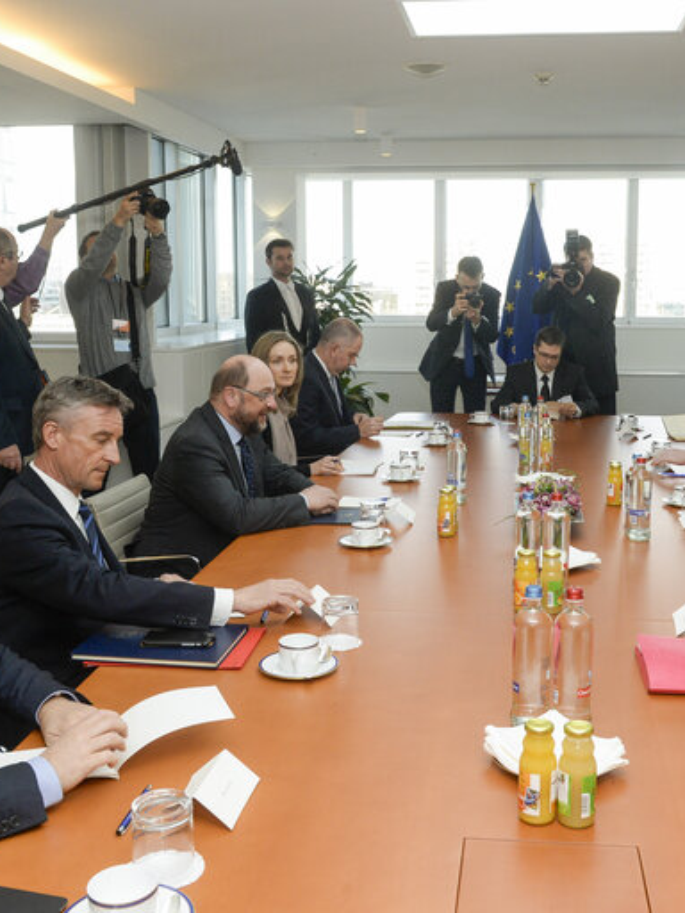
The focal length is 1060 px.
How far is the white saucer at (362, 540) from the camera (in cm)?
317.2
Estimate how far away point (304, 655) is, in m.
2.094
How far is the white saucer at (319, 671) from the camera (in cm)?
210.4
